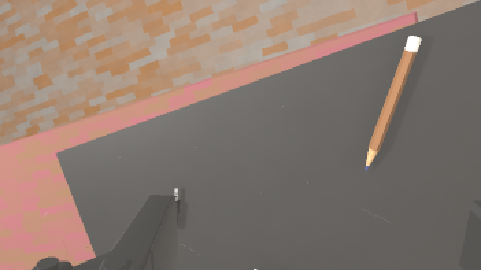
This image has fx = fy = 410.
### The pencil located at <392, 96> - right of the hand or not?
yep

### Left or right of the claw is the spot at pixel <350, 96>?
right

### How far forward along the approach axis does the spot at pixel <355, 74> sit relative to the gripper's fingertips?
213mm

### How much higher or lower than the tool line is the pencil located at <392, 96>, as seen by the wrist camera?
up by 8mm

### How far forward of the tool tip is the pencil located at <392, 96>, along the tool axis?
194mm

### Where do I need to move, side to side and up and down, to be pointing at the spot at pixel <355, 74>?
right by 62mm / up by 22mm

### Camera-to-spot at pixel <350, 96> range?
335mm

